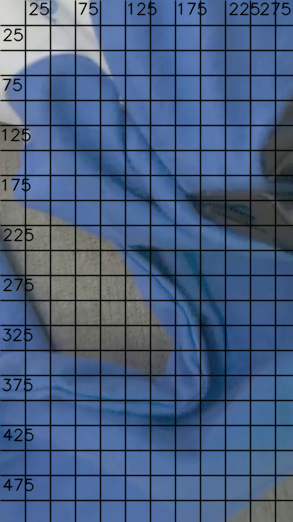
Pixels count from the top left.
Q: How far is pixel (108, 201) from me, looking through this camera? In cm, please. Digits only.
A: 10.7
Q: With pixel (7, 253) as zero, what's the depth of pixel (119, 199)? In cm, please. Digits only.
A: -6.0
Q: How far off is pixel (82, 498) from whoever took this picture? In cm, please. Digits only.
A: 12.2
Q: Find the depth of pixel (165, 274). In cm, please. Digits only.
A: 12.9
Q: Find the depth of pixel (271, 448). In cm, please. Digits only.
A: 10.0
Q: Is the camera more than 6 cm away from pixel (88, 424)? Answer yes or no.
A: Yes.
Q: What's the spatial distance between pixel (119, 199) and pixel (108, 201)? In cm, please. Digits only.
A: 0.3
